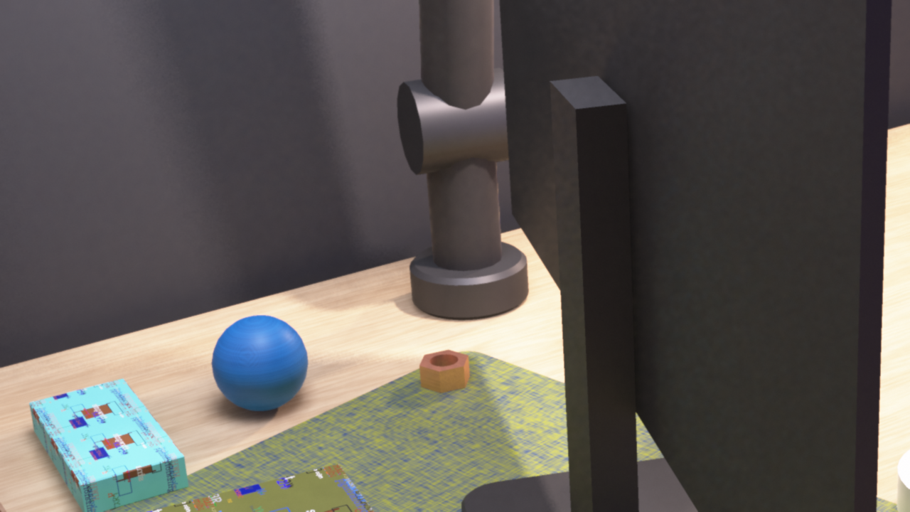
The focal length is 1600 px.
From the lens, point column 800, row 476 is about 58.6 cm away.
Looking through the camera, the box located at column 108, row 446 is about 103.0 cm away.
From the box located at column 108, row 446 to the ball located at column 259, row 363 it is 11.6 cm.
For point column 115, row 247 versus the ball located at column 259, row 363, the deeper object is point column 115, row 247.
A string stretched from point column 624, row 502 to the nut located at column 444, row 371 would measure 29.8 cm.
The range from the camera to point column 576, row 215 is 78.8 cm.
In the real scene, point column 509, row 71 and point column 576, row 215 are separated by 30.2 cm, point to point.
